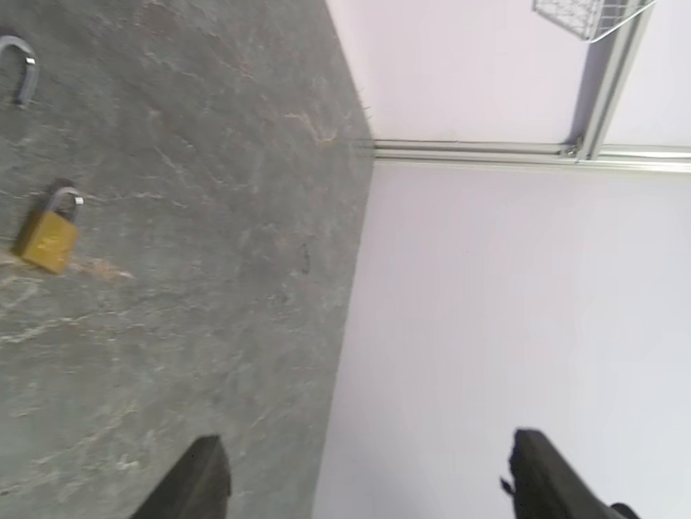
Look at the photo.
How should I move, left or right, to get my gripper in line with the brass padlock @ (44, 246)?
Left.

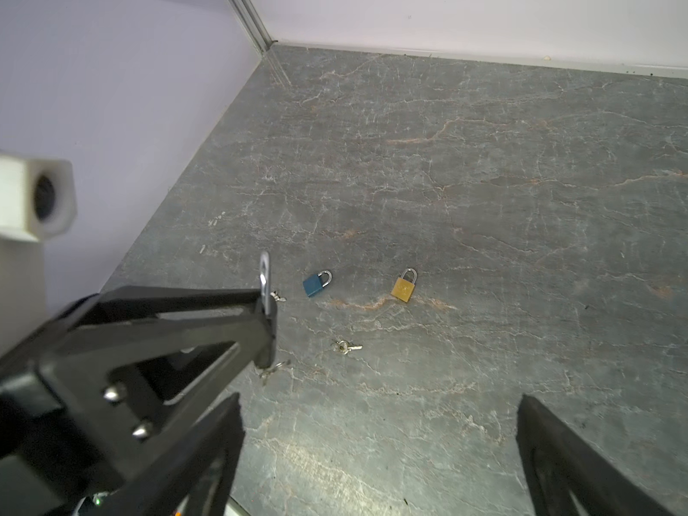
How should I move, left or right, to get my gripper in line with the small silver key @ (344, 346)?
Left.

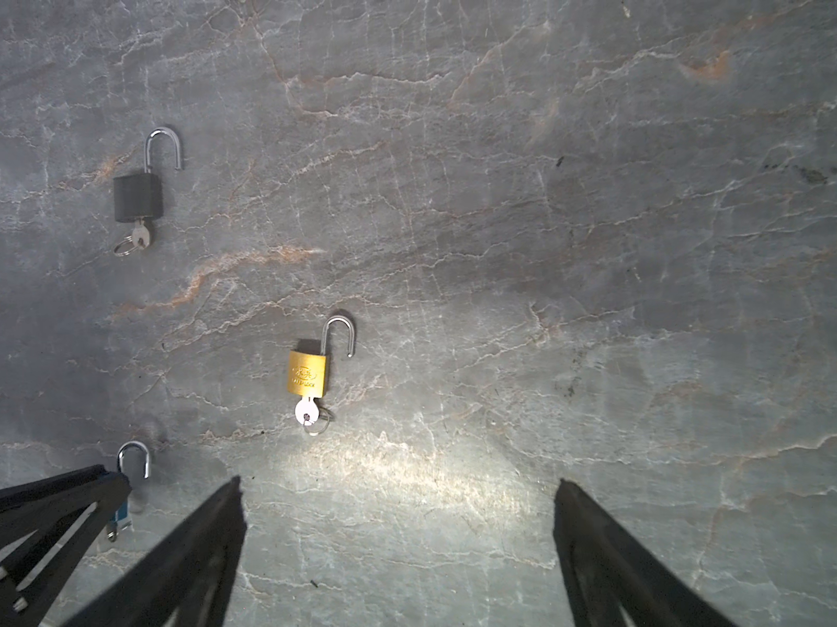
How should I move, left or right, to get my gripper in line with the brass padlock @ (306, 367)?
Left.

